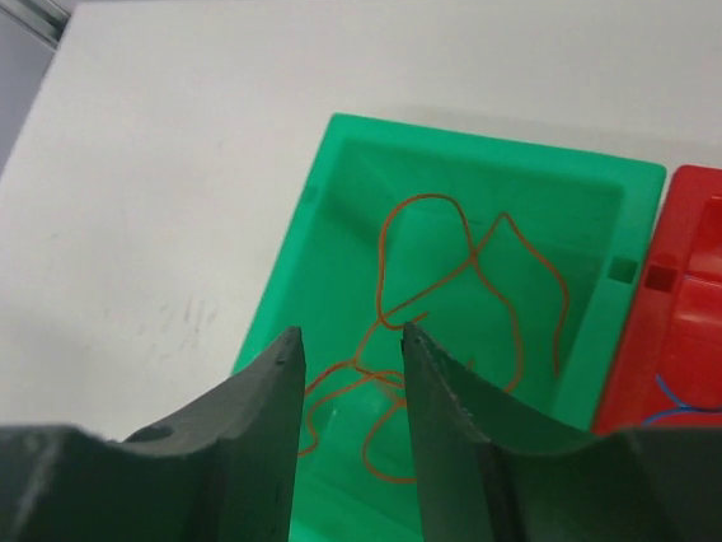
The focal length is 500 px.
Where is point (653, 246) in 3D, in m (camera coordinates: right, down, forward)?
(0.085, -0.007, 0.144)

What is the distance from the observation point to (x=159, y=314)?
0.31 m

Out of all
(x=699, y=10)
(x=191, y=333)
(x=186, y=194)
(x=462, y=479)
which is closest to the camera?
(x=462, y=479)

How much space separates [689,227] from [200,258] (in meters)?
0.26

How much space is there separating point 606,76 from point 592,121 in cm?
2.4

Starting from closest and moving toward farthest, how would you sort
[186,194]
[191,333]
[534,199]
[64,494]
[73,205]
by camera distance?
1. [64,494]
2. [534,199]
3. [191,333]
4. [186,194]
5. [73,205]

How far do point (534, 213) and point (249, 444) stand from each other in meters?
0.16

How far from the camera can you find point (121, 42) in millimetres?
407

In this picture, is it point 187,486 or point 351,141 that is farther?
point 351,141

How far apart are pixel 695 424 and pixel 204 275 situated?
10.23 inches

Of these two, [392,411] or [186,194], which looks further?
[186,194]

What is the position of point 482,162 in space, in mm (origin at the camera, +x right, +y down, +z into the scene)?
(44, -40, 181)

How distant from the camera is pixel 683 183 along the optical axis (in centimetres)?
14.8

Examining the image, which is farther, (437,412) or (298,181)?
(298,181)

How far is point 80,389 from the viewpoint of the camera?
12.78 inches

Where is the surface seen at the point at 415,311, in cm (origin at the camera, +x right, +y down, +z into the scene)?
(2.6, 2.0, 24.2)

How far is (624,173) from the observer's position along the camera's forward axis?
0.15 m

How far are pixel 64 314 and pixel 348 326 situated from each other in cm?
23.9

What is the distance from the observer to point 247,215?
30.4 centimetres

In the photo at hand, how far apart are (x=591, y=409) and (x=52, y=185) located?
42.0cm

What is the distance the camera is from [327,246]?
20.0 centimetres

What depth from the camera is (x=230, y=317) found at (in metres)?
0.29

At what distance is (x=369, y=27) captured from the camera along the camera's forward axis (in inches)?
11.95
